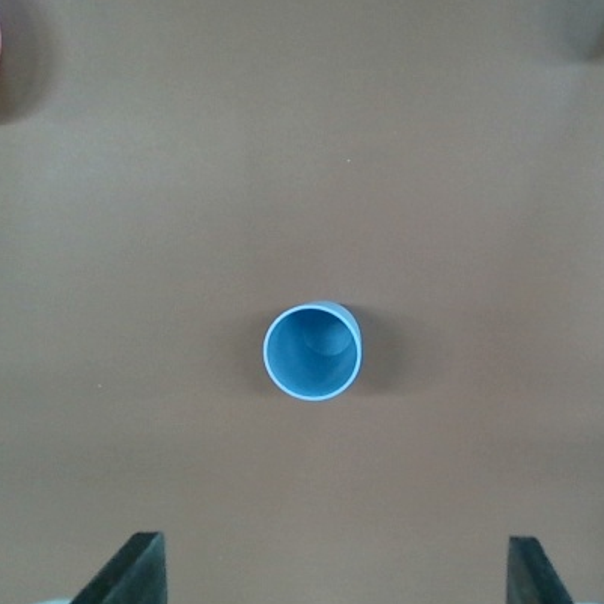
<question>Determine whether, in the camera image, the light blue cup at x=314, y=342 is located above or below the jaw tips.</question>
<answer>above</answer>
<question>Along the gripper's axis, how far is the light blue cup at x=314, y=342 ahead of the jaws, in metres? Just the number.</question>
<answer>0.413</answer>
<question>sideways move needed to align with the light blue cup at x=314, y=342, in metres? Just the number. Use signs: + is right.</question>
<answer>-0.050</answer>
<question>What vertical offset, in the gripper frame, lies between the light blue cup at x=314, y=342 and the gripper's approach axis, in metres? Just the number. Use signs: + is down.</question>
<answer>-0.008</answer>
